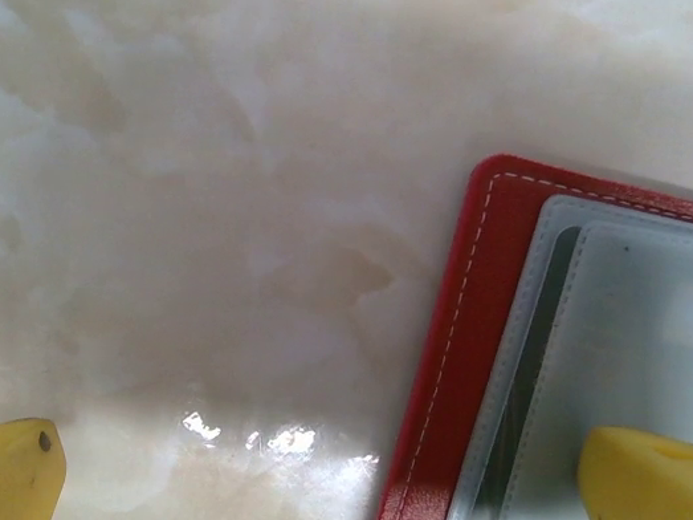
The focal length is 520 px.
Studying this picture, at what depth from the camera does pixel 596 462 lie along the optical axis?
93 mm

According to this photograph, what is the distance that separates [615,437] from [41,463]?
96 mm

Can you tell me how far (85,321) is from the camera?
97mm

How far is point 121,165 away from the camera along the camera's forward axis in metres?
0.09

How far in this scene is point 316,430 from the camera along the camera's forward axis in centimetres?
10.3

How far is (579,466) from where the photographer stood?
0.326ft

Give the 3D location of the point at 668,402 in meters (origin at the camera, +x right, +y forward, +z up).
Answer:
(0.063, 0.104, -0.028)

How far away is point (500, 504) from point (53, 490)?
0.279 ft

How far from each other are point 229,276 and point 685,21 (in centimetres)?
9.1

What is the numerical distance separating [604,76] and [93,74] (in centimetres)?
8.9

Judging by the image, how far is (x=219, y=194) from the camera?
9.3 cm

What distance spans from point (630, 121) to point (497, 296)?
0.126 feet

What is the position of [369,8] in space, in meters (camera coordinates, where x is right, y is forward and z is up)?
(0.004, 0.088, 0.043)

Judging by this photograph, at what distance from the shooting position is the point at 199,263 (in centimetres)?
9.5

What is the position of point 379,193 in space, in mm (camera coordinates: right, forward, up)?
(6, 94, 12)

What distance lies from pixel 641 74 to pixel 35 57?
0.11 metres

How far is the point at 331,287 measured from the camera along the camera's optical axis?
0.10m

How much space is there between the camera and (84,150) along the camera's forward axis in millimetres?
91
